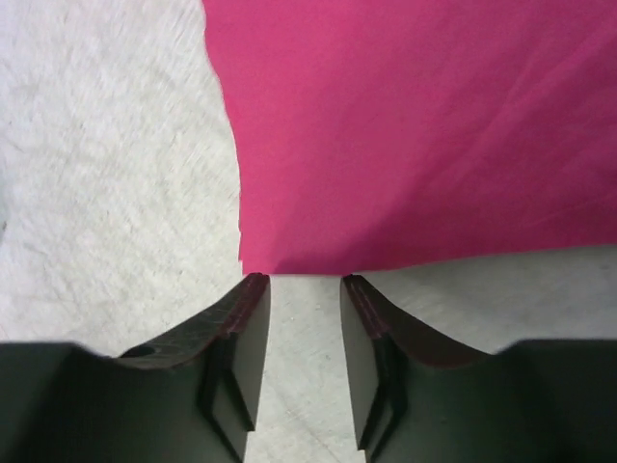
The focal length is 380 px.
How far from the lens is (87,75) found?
213 millimetres

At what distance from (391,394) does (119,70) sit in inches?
8.27

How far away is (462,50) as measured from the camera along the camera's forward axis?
0.124 m

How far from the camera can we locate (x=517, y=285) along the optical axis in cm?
13.7

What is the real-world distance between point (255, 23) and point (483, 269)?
0.437 ft

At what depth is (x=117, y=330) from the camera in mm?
268

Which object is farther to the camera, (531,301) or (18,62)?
(18,62)

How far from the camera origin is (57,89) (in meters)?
0.229

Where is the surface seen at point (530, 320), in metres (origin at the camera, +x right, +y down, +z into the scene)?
(0.082, 0.033, 0.138)

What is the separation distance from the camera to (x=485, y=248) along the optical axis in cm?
13.7

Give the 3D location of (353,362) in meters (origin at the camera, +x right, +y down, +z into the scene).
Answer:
(0.015, 0.043, 0.125)

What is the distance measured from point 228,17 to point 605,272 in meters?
0.172

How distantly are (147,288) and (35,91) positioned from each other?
0.145m

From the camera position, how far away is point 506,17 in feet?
0.384

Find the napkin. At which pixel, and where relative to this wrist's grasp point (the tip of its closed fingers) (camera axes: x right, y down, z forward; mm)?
(414, 124), offset (42, -57, -12)

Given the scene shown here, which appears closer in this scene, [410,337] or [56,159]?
[410,337]

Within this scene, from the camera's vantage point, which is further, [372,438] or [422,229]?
[422,229]

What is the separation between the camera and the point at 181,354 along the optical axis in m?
0.070
